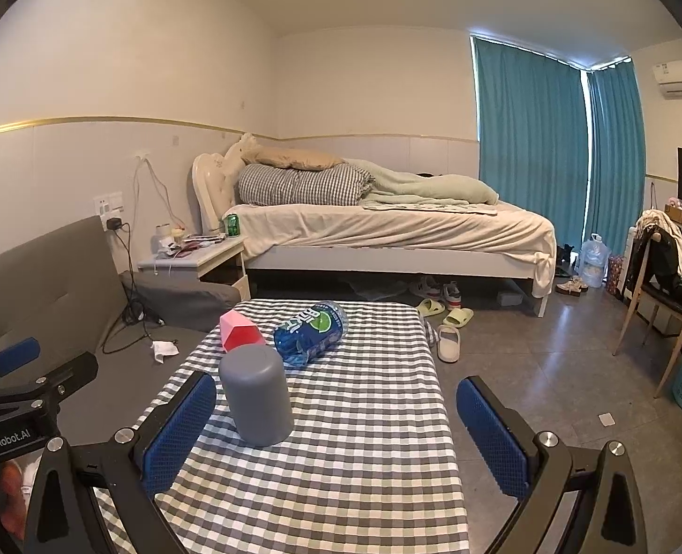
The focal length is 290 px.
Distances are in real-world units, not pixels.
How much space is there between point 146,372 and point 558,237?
380.6cm

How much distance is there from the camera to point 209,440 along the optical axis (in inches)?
10.77

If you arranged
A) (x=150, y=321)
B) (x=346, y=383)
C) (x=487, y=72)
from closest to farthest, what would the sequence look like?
(x=346, y=383) → (x=150, y=321) → (x=487, y=72)

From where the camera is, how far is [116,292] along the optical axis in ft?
2.858

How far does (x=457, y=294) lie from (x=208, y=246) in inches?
55.59

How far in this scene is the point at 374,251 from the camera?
1.534m

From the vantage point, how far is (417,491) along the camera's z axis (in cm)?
21.6

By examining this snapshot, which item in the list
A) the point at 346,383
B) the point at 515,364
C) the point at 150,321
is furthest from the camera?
the point at 515,364

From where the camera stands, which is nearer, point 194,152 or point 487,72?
point 194,152

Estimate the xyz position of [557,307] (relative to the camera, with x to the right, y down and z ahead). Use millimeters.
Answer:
(1524, 194, 1609)

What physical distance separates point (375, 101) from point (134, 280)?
2707mm

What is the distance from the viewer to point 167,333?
0.862 m

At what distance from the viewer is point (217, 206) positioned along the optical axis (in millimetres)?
1633

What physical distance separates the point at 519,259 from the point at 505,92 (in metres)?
2.296

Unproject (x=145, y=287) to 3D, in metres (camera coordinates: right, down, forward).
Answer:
(-0.735, 0.029, 0.910)

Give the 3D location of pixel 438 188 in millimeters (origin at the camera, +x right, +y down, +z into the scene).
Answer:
(691, -636, 1910)

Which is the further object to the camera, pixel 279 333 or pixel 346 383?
pixel 279 333

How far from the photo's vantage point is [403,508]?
20.0 cm

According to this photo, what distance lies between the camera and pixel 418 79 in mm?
2431

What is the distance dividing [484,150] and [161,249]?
3.009m

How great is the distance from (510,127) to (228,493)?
11.478 ft

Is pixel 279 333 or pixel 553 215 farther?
pixel 553 215

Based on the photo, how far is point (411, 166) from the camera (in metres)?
2.740
